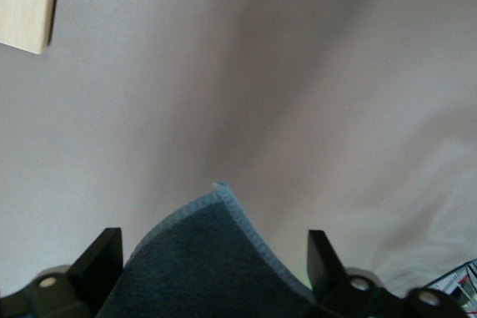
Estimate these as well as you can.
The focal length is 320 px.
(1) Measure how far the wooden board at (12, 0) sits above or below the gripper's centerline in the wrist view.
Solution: 6.1 in up.
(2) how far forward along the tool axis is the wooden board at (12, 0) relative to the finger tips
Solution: 6.2 in.
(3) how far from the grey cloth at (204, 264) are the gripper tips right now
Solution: 1.2 in.
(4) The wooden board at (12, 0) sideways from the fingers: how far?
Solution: 7.9 in left.
